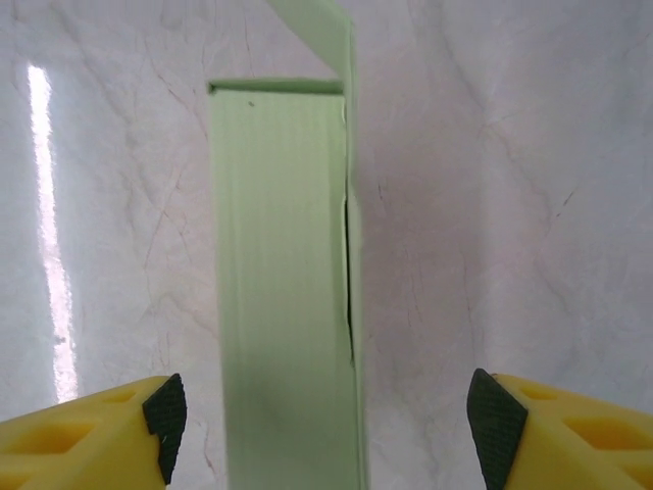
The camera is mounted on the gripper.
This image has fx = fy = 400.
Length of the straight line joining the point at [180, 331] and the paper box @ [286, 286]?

Roughly 12.1 centimeters

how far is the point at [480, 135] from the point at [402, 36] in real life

Roughly 7.0 centimeters

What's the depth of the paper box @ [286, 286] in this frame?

Roughly 11.4 centimeters

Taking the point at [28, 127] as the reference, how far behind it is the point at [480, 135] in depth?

Roughly 3.2 centimeters

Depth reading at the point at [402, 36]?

Roughly 21.8 centimeters

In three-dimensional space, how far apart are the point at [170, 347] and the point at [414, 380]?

Roughly 13.7 centimeters

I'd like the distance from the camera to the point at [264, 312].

Roughly 11.5 centimeters

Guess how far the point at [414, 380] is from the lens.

Roughly 23.1 centimeters

